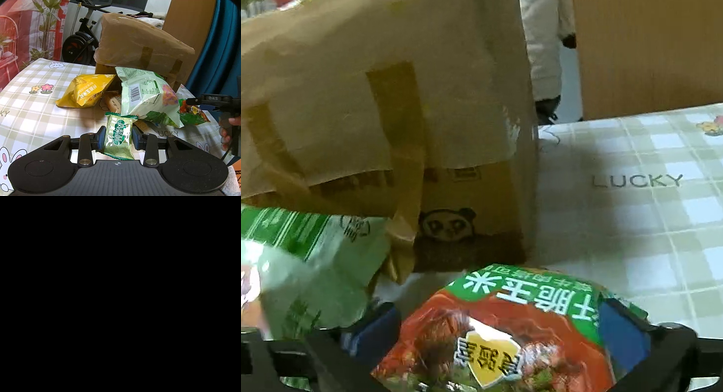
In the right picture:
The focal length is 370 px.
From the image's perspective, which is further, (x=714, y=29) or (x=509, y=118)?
(x=714, y=29)

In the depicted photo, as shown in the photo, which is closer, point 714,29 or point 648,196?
point 648,196

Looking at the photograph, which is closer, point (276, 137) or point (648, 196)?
point (276, 137)

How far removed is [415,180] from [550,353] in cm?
14.3

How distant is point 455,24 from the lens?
17.6 centimetres

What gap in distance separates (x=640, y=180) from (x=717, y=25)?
0.320 meters

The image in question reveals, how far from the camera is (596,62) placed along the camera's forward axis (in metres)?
0.593

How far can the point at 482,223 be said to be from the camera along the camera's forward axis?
0.257m

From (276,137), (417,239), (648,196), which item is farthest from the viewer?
(648,196)

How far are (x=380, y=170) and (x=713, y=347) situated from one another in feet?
0.699

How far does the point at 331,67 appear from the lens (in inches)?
7.67

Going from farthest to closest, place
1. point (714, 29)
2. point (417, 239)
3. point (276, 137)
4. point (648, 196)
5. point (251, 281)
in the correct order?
point (714, 29), point (648, 196), point (417, 239), point (276, 137), point (251, 281)

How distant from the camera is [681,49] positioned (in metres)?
0.484

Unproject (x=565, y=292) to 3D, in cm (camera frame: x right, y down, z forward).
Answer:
(3.5, 4.0, 14.8)

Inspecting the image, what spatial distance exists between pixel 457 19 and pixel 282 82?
0.392 ft

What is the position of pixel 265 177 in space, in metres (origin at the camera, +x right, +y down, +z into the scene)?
(-0.173, -0.018, 0.257)

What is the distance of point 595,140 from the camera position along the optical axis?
41.4 cm

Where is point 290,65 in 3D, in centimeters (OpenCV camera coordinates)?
(-11.8, -8.1, 19.4)

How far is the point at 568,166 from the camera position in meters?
0.383

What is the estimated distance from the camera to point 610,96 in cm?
61.9

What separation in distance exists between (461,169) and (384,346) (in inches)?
5.53

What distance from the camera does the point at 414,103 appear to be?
206 millimetres

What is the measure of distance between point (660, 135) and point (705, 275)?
215mm
